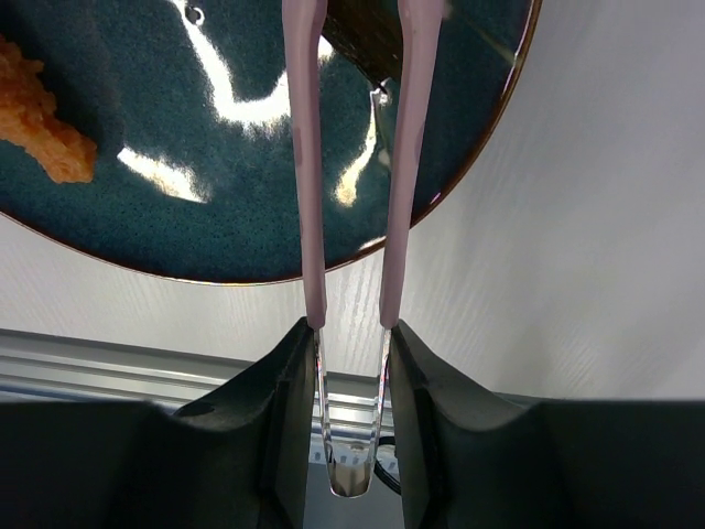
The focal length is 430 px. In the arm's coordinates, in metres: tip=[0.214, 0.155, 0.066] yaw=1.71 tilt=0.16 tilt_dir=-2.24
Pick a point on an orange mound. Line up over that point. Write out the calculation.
Orange mound: at (57, 146)
Going straight down, the gripper lands at: (360, 266)
Gap right in the image ~ -0.101 m
Gap up in the image ~ 0.050 m
Image right, in the arm's axes = (cos(yaw), sin(yaw)) = (cos(1.71), sin(1.71)) = (-0.139, 0.990)
Image up, in the arm's axes = (-sin(yaw), cos(yaw)) = (-0.990, -0.139)
Move = gap right * image right + gap up * image up = -0.101 * (-0.139, 0.990) + 0.050 * (-0.990, -0.139) = (-0.035, -0.107) m
New position = tip + move = (0.214, 0.155) + (-0.035, -0.107) = (0.179, 0.048) m
Distance to move = sqrt((-0.035)**2 + (-0.107)**2) = 0.113 m
Lined up already (within 0.02 m)? 0.113 >= 0.02, so no
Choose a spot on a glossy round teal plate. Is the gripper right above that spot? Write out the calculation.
Glossy round teal plate: at (177, 90)
Going straight down, the gripper lands at: (360, 266)
Gap right in the image ~ -0.065 m
Gap up in the image ~ 0.060 m
Image right, in the arm's axes = (cos(yaw), sin(yaw)) = (cos(1.71), sin(1.71)) = (-0.139, 0.990)
Image up, in the arm's axes = (-sin(yaw), cos(yaw)) = (-0.990, -0.139)
Move = gap right * image right + gap up * image up = -0.065 * (-0.139, 0.990) + 0.060 * (-0.990, -0.139) = (-0.050, -0.073) m
New position = tip + move = (0.214, 0.155) + (-0.050, -0.073) = (0.164, 0.082) m
Distance to move = sqrt((-0.050)**2 + (-0.073)**2) = 0.088 m
Lined up (within 0.02 m)? 0.088 >= 0.02, so no
